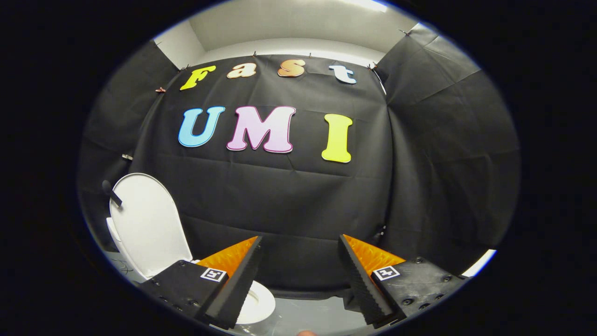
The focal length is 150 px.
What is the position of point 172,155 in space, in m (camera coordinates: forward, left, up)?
(0.713, 0.838, 0.140)

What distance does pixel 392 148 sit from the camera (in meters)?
0.757

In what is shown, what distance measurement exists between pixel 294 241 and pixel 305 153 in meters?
0.490

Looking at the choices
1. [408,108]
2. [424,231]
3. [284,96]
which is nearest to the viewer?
[424,231]

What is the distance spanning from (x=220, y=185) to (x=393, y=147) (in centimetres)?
96.8

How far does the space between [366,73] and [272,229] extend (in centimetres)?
138.6

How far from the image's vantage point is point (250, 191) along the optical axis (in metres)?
0.699

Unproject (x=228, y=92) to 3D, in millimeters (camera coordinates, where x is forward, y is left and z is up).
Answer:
(798, 496, 625)

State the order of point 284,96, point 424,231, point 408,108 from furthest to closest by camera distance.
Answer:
point 284,96 > point 408,108 > point 424,231

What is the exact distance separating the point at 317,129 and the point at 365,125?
28.3 centimetres

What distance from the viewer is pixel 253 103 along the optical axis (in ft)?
2.563

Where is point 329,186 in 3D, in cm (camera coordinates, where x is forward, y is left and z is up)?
(71.4, -13.0, -6.9)

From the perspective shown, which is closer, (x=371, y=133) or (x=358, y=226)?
(x=358, y=226)

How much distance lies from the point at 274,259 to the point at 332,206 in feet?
1.386

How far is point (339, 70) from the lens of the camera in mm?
850

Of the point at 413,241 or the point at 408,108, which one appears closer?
the point at 413,241

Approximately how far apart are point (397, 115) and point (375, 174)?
0.456 m

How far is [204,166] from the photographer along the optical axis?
2.330 ft

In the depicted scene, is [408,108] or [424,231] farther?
[408,108]

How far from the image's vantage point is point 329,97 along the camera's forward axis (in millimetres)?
801

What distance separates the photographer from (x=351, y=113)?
78.6 centimetres

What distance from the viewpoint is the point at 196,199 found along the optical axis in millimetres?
678

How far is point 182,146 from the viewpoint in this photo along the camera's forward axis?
2.376 feet
